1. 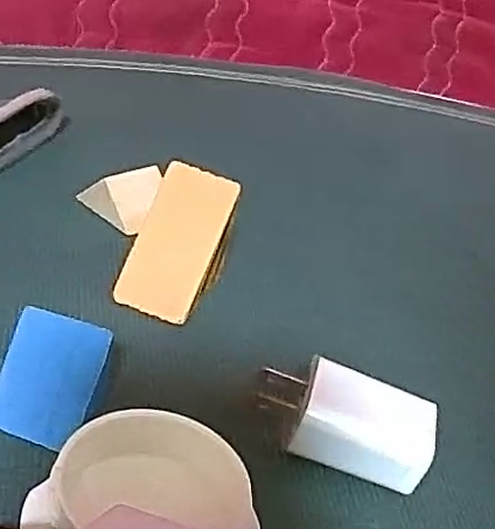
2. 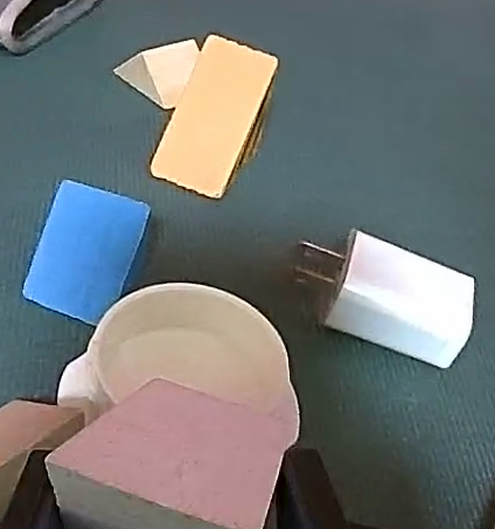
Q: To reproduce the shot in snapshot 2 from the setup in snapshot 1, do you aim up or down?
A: down
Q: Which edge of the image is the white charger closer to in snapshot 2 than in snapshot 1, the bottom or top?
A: top
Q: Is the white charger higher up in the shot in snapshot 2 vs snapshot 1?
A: yes
